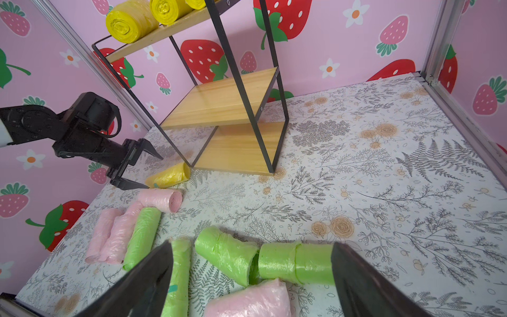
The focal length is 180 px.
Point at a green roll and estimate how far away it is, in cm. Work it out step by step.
Position in the image: (146, 225)
Edges: (132, 236), (152, 243)
Size in pixels = sqrt((152 - 132)**2 + (243 - 236)**2) = 21 px
Physical size ~ 5.0 cm
Distance = focal length * physical size / size in pixels = 180 * 5.0 / 21 = 42.9 cm
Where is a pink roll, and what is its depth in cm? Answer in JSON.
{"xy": [263, 299], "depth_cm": 26.4}
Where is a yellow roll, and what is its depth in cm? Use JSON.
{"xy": [131, 21], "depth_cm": 30.9}
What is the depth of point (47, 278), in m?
0.501
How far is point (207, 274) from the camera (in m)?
0.359
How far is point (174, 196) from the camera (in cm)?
49.9
